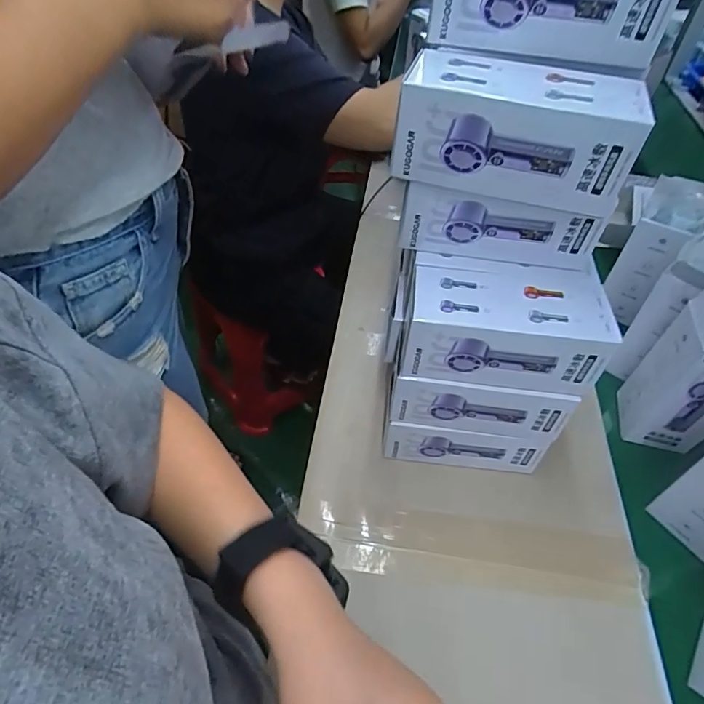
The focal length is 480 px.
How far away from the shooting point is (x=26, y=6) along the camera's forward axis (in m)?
0.294

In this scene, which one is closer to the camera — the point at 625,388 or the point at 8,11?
the point at 8,11

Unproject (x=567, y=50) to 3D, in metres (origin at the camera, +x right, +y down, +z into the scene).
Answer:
(0.158, -0.221, 0.351)

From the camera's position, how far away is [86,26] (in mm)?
314

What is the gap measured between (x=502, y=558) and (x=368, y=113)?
2.092 feet

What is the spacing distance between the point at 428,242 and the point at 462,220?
38 mm

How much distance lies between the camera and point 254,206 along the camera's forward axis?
43.43 inches

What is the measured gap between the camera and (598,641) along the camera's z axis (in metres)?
0.452

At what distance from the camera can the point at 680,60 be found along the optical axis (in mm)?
1377

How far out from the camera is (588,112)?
311 millimetres

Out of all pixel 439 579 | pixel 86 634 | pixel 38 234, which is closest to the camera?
pixel 86 634

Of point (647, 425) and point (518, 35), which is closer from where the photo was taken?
point (518, 35)

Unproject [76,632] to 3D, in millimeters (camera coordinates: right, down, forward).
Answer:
(-82, 83, 143)

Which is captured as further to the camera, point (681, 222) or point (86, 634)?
point (681, 222)

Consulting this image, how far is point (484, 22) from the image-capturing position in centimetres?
34.9

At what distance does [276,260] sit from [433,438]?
79.9 centimetres

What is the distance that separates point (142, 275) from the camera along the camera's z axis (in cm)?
43.0

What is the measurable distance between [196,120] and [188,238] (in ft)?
1.823

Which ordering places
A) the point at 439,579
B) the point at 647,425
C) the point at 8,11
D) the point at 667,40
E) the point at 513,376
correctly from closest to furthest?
1. the point at 8,11
2. the point at 513,376
3. the point at 439,579
4. the point at 647,425
5. the point at 667,40

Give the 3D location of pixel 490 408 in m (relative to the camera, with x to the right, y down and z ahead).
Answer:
(0.129, 0.053, 0.448)

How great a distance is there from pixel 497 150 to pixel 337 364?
15.45 inches

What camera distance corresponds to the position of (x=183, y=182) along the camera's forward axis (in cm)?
52.0

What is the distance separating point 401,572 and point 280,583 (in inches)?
10.17
